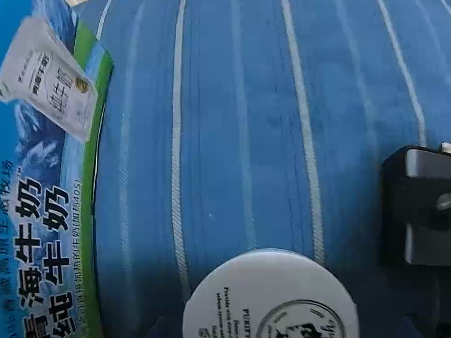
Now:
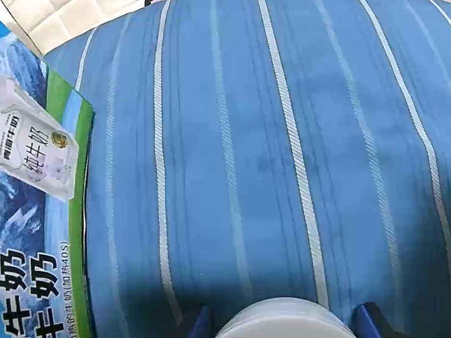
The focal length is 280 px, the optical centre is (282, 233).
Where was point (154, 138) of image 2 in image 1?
[172, 91]
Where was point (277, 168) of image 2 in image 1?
[285, 125]
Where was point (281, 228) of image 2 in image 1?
[285, 177]
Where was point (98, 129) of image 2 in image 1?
[116, 81]
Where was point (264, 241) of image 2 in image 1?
[269, 187]
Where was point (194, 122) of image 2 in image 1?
[211, 80]
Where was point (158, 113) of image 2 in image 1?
[178, 70]
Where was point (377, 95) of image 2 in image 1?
[378, 72]
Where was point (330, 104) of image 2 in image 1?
[336, 75]
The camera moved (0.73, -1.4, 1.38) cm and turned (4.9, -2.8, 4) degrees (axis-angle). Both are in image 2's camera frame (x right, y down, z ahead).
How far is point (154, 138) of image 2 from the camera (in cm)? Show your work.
In image 1: (172, 91)
Lens distortion: too large to triangulate
Estimated depth ≈ 13.0 cm
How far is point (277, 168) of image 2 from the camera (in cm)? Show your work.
In image 1: (285, 125)
Lens distortion: too large to triangulate
Estimated depth ≈ 12.8 cm
